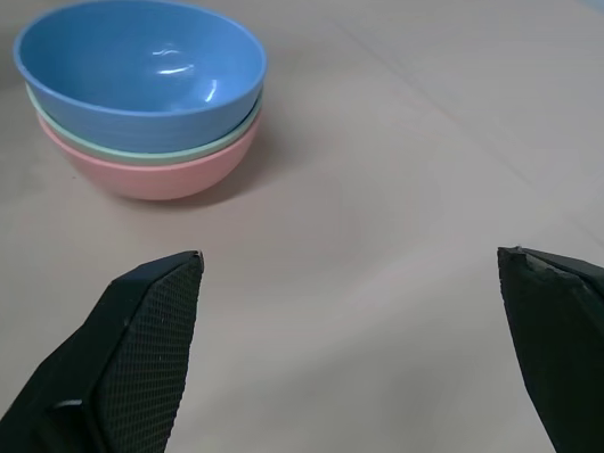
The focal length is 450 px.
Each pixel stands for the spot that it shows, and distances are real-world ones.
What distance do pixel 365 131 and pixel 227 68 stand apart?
0.125 metres

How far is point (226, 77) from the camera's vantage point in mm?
307

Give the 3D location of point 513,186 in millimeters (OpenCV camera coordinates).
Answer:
(172, -33, 361)

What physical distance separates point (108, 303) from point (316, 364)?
183mm

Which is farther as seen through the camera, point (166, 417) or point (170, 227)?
point (170, 227)

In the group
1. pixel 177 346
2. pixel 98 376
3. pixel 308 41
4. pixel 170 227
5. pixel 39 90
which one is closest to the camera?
pixel 98 376

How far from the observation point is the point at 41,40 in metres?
0.262

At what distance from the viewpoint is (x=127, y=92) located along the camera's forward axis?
312 mm

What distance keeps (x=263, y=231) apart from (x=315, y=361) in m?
0.093

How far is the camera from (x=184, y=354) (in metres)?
0.089

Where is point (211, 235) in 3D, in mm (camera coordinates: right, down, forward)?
(-57, 5, 286)

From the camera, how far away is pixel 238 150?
269 millimetres

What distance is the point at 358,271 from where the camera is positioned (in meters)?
0.286

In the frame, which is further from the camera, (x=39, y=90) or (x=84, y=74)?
(x=84, y=74)

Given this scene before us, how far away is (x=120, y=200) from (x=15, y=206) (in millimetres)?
63

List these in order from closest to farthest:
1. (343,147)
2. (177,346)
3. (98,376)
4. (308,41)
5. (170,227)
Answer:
(98,376) → (177,346) → (170,227) → (343,147) → (308,41)

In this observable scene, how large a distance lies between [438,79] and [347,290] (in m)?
0.270

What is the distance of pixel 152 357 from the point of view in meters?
0.073

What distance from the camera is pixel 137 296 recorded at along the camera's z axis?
7.3 cm

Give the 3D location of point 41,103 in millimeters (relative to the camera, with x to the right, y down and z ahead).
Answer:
(-137, -65, 236)

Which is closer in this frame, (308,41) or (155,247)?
(155,247)

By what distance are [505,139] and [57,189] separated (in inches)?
14.22

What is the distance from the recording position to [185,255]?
97 millimetres
